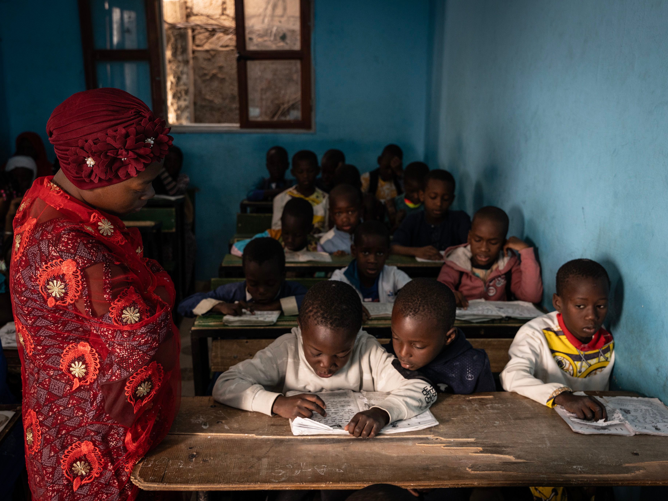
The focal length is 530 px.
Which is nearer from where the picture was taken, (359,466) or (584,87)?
(359,466)

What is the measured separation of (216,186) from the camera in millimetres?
6123

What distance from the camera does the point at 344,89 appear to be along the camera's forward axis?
6.01 m

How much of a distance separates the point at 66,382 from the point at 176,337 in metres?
0.27

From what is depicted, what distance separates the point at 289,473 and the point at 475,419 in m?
0.60

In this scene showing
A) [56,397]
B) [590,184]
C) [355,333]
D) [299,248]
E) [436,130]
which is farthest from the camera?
[436,130]

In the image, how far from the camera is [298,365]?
1.76 m

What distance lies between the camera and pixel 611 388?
83.1 inches

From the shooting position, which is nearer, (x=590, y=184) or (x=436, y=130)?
(x=590, y=184)

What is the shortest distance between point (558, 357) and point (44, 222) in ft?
5.79

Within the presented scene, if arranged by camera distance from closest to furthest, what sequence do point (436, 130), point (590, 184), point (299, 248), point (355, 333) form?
point (355, 333), point (590, 184), point (299, 248), point (436, 130)

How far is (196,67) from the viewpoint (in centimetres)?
700

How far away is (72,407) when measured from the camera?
1174mm

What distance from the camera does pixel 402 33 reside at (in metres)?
5.93

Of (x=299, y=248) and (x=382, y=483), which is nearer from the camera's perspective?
(x=382, y=483)

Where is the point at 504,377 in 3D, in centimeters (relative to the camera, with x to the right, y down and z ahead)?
(59, 44, 183)

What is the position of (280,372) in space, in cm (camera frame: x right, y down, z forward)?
(-18, 41, 176)

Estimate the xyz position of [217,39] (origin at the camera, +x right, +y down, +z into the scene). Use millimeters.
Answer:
(-1549, -2803, 6982)

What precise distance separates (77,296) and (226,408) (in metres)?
0.65

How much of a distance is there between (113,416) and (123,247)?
38cm

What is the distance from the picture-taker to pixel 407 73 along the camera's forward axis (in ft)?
19.8

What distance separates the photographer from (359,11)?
584cm

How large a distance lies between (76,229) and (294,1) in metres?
5.32
